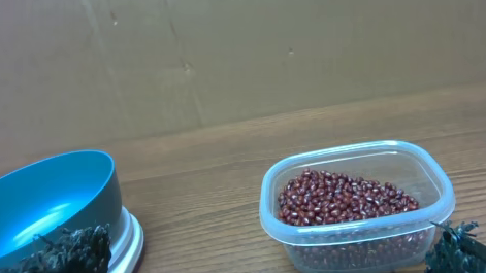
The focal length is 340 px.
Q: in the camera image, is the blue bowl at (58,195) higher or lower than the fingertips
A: The blue bowl at (58,195) is higher in the camera image.
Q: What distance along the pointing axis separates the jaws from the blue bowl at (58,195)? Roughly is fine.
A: I'd say 25 cm.
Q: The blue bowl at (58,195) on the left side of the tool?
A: yep
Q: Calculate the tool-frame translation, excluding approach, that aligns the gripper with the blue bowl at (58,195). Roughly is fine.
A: Move the gripper 26 cm to the left and 17 cm down.
